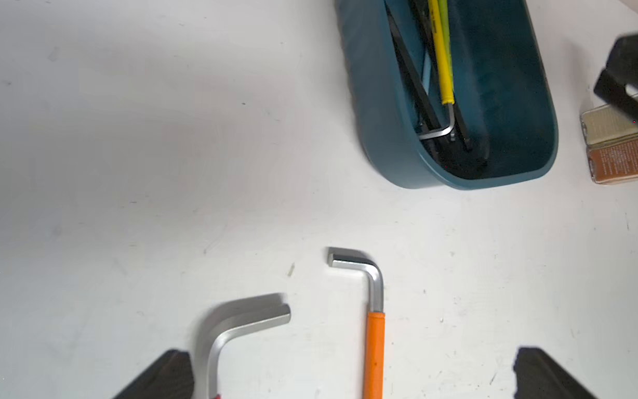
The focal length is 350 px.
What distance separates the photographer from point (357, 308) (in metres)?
0.238

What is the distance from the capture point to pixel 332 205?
24.1 cm

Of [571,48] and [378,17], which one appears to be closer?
[378,17]

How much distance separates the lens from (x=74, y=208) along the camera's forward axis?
183mm

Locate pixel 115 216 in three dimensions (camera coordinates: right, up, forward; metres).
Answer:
(-0.101, -0.007, 0.190)

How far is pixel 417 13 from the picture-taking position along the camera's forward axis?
11.57 inches

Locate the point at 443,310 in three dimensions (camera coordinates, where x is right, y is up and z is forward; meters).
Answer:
(0.096, -0.078, 0.267)

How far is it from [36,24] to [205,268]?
14.5cm

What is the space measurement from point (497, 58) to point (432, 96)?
0.071 meters

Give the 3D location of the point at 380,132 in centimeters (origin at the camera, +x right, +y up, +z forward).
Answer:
(4.1, 4.2, 22.6)

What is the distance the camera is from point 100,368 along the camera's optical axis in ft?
0.591

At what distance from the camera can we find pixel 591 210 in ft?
1.246

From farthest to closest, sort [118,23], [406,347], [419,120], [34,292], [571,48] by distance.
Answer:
1. [571,48]
2. [419,120]
3. [406,347]
4. [118,23]
5. [34,292]

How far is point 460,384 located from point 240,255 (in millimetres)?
187

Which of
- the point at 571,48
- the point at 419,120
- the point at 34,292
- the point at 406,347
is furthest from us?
the point at 571,48

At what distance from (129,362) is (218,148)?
0.358 feet

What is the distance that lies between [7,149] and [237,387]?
0.155m

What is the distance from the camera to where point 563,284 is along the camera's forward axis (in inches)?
13.21

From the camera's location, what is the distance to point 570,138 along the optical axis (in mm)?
387

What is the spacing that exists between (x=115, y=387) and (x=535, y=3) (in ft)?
1.765

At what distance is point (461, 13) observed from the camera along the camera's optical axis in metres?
0.318

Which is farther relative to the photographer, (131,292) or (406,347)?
(406,347)
